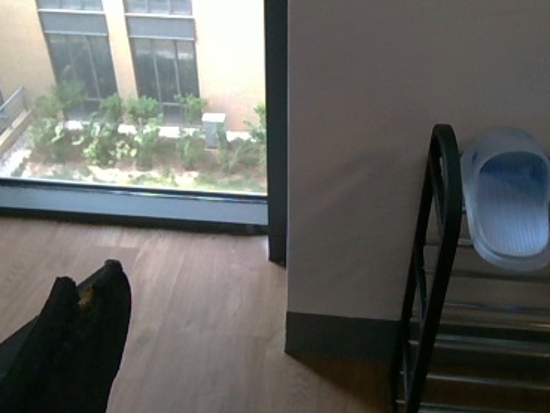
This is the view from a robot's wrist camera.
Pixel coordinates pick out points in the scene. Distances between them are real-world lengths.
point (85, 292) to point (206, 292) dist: 114.4 centimeters
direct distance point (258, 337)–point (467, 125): 59.4 centimeters
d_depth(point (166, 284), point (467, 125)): 54.2 centimeters
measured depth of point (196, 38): 117.0 centimeters
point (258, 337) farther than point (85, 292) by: 102.7 centimeters
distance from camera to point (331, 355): 104.3 centimeters
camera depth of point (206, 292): 121.7 centimeters
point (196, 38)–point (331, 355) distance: 65.5 centimeters
